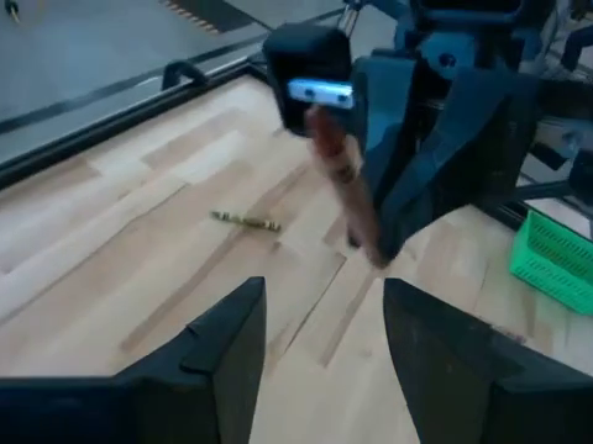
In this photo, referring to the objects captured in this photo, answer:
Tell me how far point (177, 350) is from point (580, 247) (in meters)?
0.74

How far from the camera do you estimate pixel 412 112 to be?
174 millimetres

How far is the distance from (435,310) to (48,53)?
8.429 ft

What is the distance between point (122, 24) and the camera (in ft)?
8.24

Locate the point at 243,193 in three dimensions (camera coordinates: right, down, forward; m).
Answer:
(-0.073, -0.040, 0.558)

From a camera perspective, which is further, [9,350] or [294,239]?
[294,239]

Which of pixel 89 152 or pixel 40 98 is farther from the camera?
pixel 40 98

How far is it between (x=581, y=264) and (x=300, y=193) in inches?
18.16

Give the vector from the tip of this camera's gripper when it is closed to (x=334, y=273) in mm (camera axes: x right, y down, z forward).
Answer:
(39, 45, 400)

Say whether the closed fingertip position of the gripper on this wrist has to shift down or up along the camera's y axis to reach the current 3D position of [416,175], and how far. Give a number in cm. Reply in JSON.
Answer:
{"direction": "up", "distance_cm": 3.7}

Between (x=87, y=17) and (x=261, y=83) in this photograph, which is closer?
(x=261, y=83)

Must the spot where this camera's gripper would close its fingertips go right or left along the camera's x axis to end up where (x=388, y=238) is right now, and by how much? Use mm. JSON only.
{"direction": "right", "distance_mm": 24}

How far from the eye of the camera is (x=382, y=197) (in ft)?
0.50

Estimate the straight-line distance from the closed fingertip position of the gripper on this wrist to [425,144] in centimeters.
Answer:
7.7

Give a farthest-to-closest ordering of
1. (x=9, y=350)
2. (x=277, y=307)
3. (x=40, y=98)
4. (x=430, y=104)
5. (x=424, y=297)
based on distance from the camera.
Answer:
(x=40, y=98)
(x=277, y=307)
(x=9, y=350)
(x=430, y=104)
(x=424, y=297)

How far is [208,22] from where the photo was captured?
2.87 m

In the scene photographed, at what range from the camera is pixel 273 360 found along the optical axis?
0.41 m

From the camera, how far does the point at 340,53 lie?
0.657ft

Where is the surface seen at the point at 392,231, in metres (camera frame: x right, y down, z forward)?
(0.034, 0.003, 0.142)

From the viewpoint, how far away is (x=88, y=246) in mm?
427

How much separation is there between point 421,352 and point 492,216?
0.70 m

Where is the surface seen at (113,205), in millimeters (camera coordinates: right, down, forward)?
(-219, -20, 474)

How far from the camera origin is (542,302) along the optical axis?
1.946ft

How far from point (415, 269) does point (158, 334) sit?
34.9cm

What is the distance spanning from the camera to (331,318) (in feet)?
1.51

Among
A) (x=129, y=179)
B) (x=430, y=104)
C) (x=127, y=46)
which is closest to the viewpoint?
(x=430, y=104)

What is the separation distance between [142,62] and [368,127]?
247.8cm
